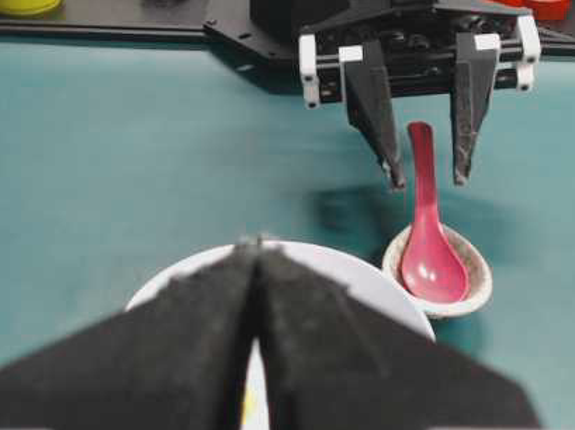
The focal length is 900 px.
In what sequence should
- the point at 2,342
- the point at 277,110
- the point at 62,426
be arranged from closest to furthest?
1. the point at 62,426
2. the point at 2,342
3. the point at 277,110

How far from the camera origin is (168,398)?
0.07 metres

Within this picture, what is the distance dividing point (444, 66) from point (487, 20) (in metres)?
0.03

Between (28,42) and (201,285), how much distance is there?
0.65 metres

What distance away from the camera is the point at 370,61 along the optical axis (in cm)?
47.6

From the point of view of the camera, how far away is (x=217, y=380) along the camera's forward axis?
82 millimetres

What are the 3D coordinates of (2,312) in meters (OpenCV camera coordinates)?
(-0.153, 0.052, 0.472)

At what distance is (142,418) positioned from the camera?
6.4cm

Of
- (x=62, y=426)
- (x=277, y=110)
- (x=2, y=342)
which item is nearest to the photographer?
(x=62, y=426)

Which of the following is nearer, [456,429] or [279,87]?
[456,429]

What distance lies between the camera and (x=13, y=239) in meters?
0.52

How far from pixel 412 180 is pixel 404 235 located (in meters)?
0.07

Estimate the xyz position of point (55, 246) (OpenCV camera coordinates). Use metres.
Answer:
(-0.135, 0.018, 0.515)

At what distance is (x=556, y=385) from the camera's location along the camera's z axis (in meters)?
0.45

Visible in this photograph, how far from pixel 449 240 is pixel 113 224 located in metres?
0.20

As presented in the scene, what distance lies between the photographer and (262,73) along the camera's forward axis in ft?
2.22

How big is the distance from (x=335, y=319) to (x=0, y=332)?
1.341 ft

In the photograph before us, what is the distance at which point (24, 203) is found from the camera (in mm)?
544

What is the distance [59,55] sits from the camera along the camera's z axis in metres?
0.69

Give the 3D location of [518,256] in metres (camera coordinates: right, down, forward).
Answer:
(0.133, 0.024, 0.523)

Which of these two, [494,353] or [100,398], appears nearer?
[100,398]

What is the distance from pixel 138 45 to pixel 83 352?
657 millimetres
